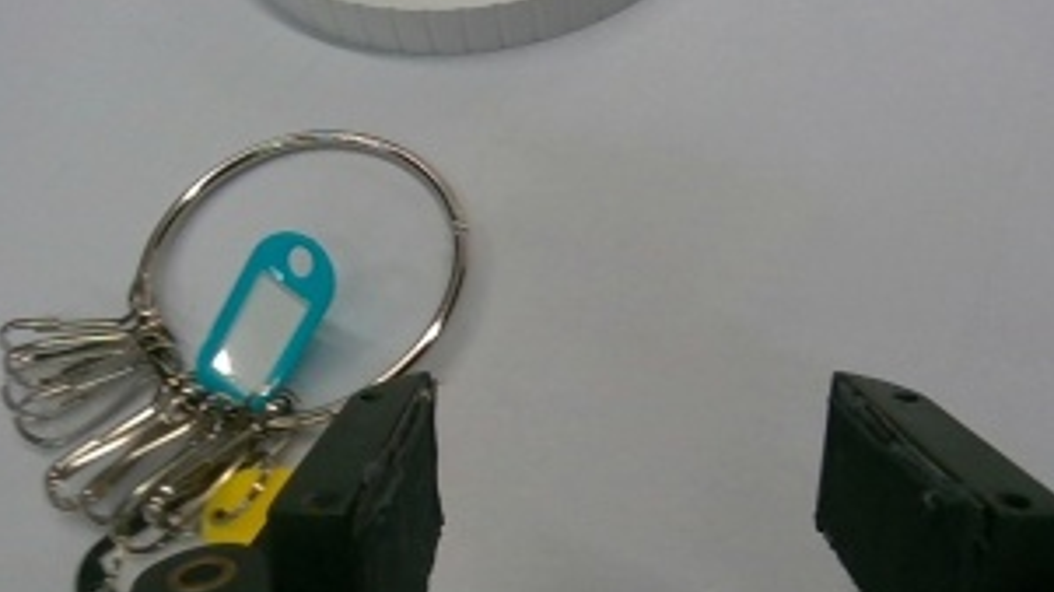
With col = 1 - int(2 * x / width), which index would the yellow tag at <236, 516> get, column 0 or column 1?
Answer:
column 1
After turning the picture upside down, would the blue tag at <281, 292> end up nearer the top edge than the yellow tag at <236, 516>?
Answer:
no
